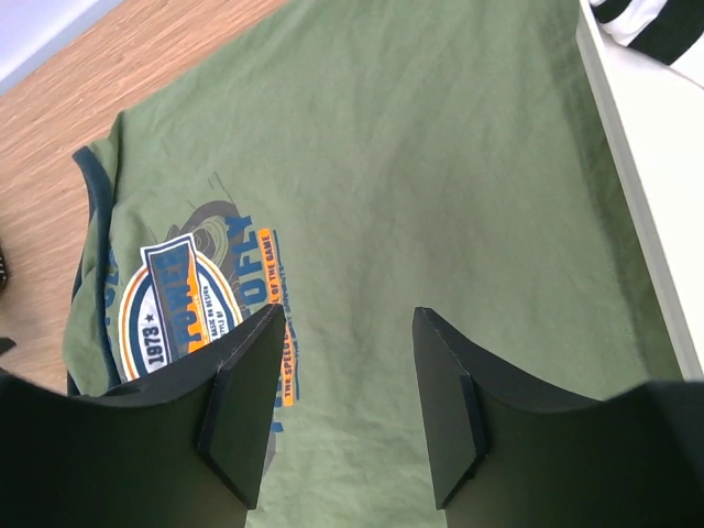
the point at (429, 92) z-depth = 28.3 cm.
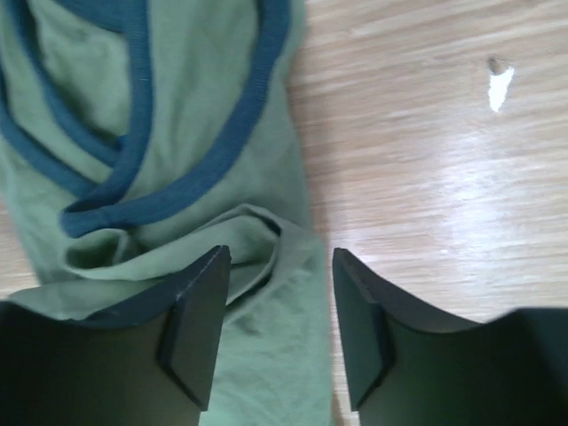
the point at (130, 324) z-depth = 6.3 cm.
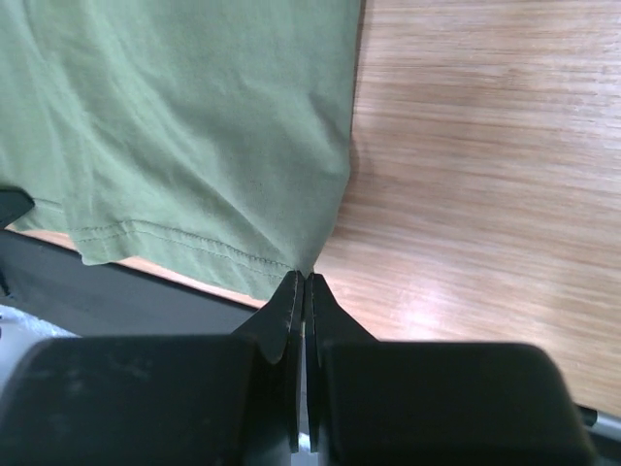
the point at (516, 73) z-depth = 11.0 cm.
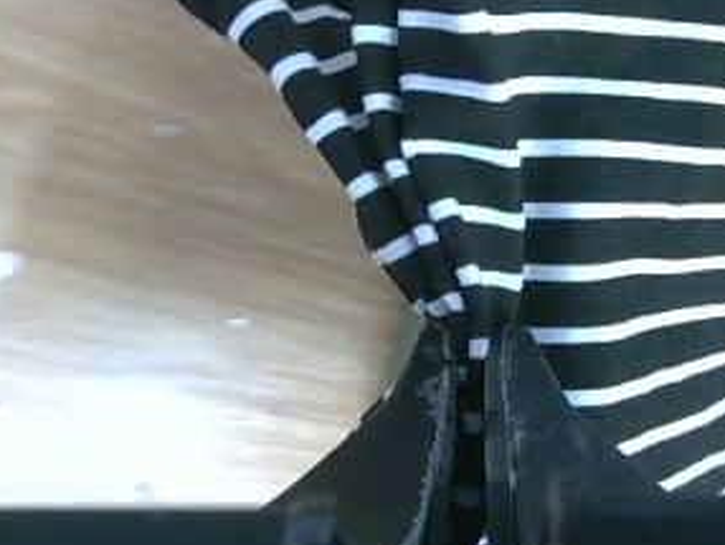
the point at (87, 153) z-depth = 25.9 cm.
